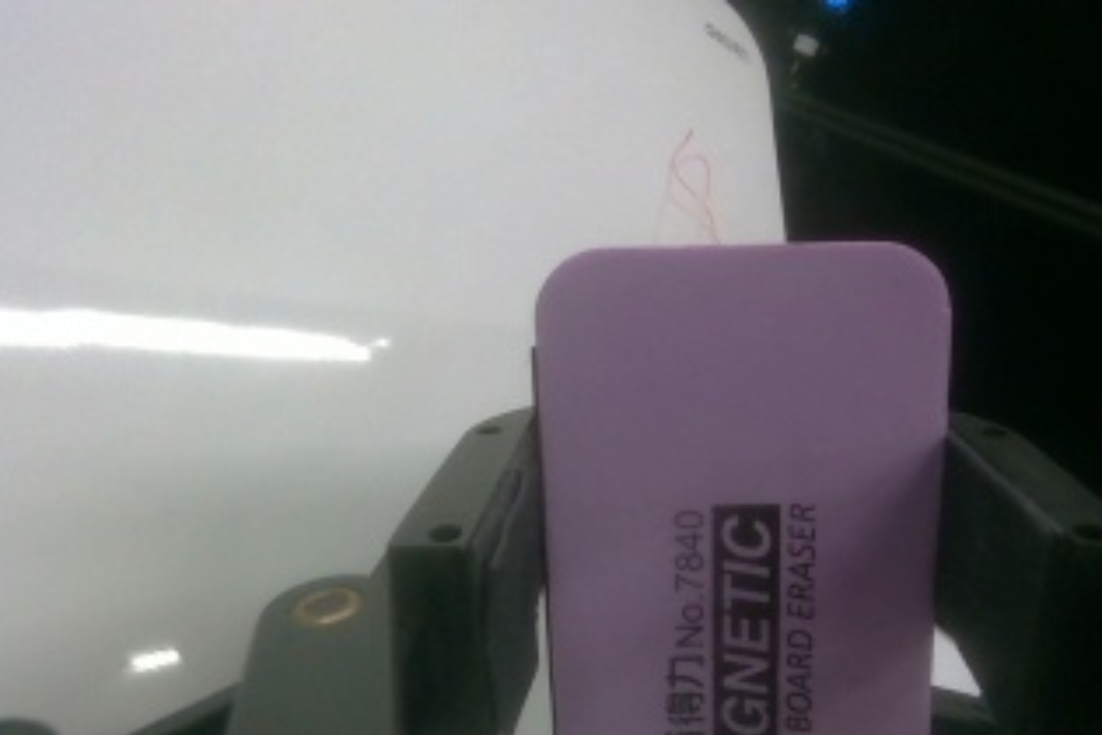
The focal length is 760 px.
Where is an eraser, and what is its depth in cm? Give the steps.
Position in the image: (746, 362)
Edges: (551, 546), (936, 536)
Apparent size = sqrt((936 - 551)^2 + (546 - 536)^2) = 385 px
True size ≈ 4.4 cm
Depth = focal length * true size / apparent size = 760 * 4.4 / 385 = 8.7 cm
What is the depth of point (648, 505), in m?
0.09
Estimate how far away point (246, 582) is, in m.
0.14
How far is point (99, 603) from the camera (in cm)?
12.2
